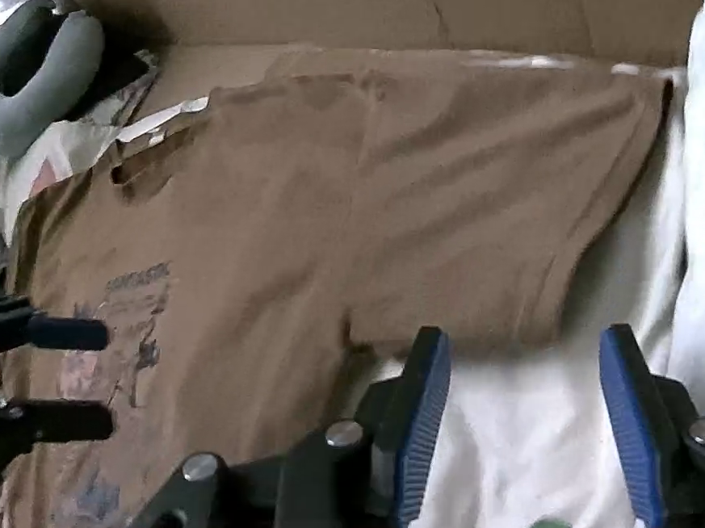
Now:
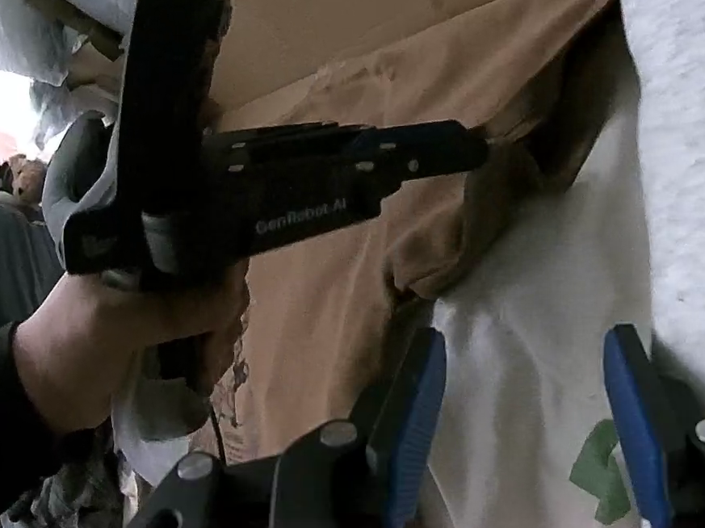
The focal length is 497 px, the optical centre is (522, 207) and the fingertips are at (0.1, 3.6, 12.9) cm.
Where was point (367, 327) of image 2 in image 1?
[312, 369]
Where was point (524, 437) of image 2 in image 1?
[463, 517]
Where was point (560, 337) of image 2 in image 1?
[514, 437]
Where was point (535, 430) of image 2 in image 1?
[474, 513]
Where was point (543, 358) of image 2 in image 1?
[492, 450]
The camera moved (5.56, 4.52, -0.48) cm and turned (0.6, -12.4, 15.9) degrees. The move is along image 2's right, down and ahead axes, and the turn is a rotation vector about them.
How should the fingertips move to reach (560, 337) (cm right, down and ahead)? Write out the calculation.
Match in image 1: (514, 437)
Lens distortion: noticeable, but triangulation still works here
With the camera's turn undone = (514, 437) rotated by (-0.6, 12.4, -15.9) degrees = (689, 429)
Shift in x = 689 - 560 = 129 px
Pixels from centre = 689 - 522 = 167 px
Depth = (focal length * move right - pixels from centre * move ahead) / shift = (497 * 5.56 - 167 * (-0.48)) / 129 = (2763.32 - (-80.16)) / 129 = 2843.48 / 129 = 22.0 cm
Right of the camera ≈ 1.7 cm
Down from the camera ≈ 6.0 cm
From the fingertips = (right, down, depth) - fingertips = (1.7, 6.0, 22.0) - (0.1, 3.6, 12.9) = (1.6, 2.4, 9.1) cm
Between the fingers? no
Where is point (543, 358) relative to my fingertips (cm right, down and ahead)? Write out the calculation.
Match in image 1: (492, 450)
Lens distortion: noticeable, but triangulation still works here
With the camera's turn undone = (492, 450) rotated by (-0.6, 12.4, -15.9) degrees = (670, 446)
Shift in x = 670 - 543 = 127 px
Pixels from centre = 670 - 522 = 148 px
Depth = (focal length * move right - pixels from centre * move ahead) / shift = (497 * 5.56 - 148 * (-0.48)) / 127 = (2763.32 - (-71.04)) / 127 = 2834.36 / 127 = 22.3 cm
Right of the camera ≈ 1.0 cm
Down from the camera ≈ 7.1 cm
From the fingertips = (right, down, depth) - fingertips = (1.0, 7.1, 22.3) - (0.1, 3.6, 12.9) = (0.9, 3.5, 9.4) cm
Between the fingers? no
